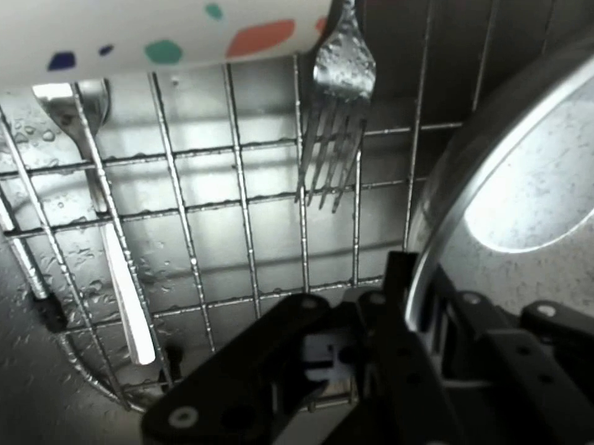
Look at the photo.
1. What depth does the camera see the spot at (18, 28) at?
The range from the camera to the spot at (18, 28) is 0.091 metres.
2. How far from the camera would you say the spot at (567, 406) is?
The picture puts the spot at (567, 406) at a depth of 0.074 metres.
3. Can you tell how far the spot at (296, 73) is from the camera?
From the lens, the spot at (296, 73) is about 0.190 metres away.
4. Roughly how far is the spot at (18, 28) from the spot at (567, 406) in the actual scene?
From the spot at (18, 28) to the spot at (567, 406) it is 0.122 metres.
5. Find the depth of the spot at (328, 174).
The range from the camera to the spot at (328, 174) is 0.209 metres.
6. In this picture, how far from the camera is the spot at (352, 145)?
The spot at (352, 145) is at a depth of 0.199 metres.
